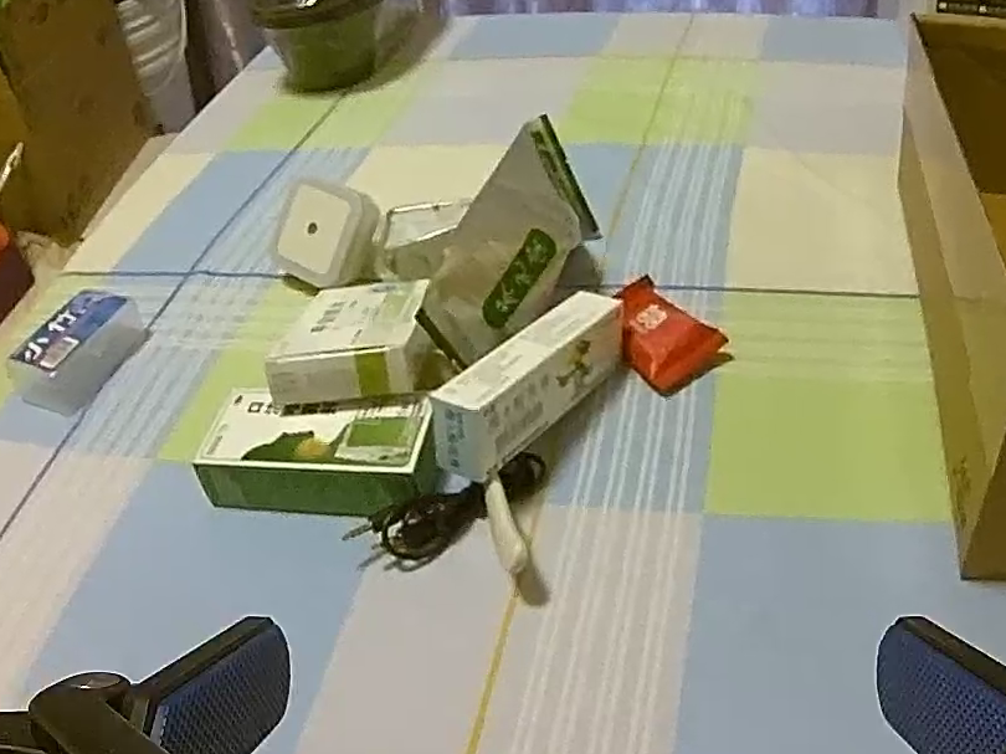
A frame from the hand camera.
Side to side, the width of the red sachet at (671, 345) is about 0.054 m.
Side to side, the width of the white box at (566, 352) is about 0.045 m.
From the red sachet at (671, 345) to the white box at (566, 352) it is 0.069 m.
